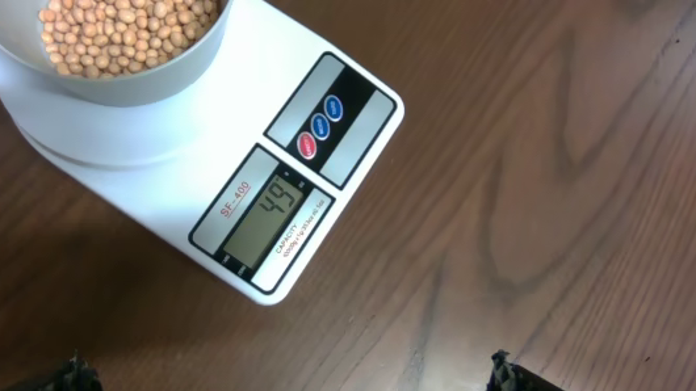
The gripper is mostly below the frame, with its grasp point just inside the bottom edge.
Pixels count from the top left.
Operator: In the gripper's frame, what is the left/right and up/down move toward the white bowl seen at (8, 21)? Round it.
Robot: left by 13 centimetres; up by 8 centimetres
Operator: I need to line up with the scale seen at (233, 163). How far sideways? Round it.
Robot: left by 3 centimetres
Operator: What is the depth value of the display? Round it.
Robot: about 24 centimetres
